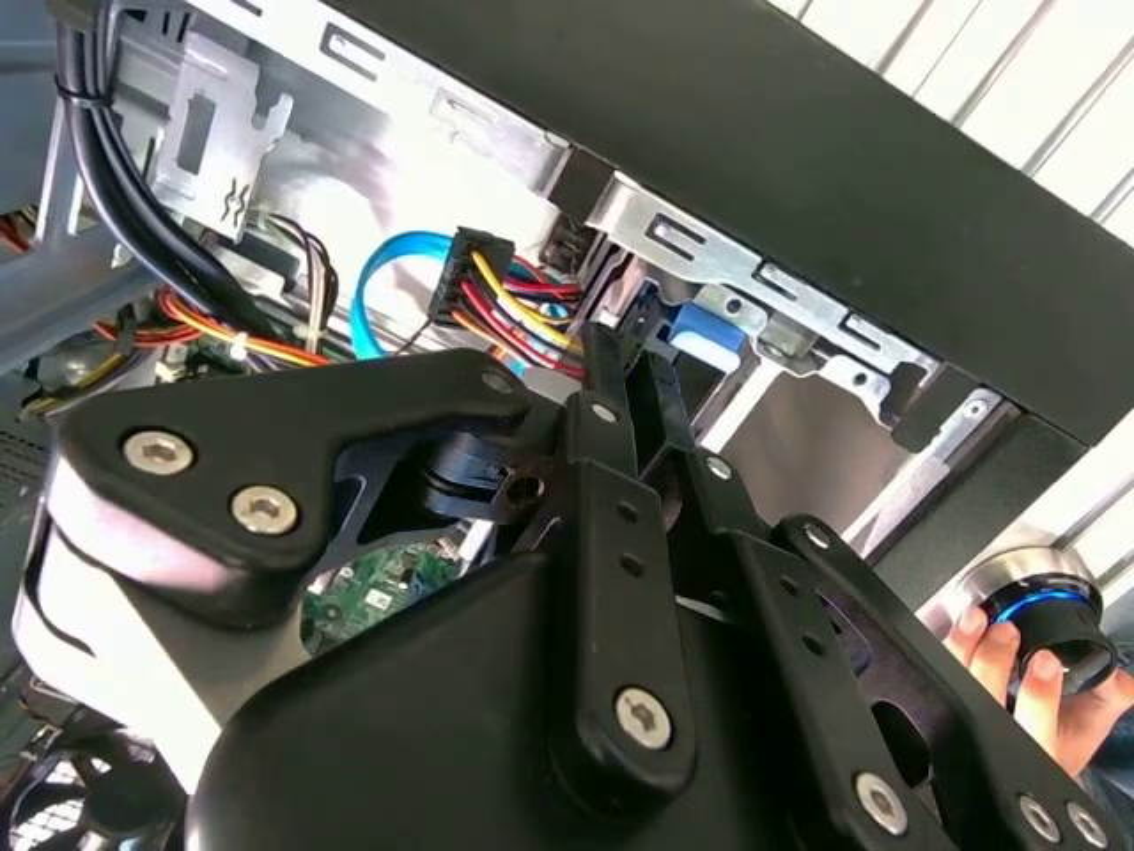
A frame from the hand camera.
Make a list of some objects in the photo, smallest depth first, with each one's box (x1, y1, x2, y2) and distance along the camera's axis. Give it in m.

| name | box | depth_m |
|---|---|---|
| metal bracket | [588, 174, 937, 376] | 0.139 |
| blue plastic latch | [668, 303, 746, 374] | 0.157 |
| metal bracket | [843, 388, 1001, 555] | 0.163 |
| black cable bundle | [57, 4, 278, 340] | 0.183 |
| metal bracket | [154, 32, 294, 239] | 0.239 |
| green circuit board | [303, 544, 459, 652] | 0.391 |

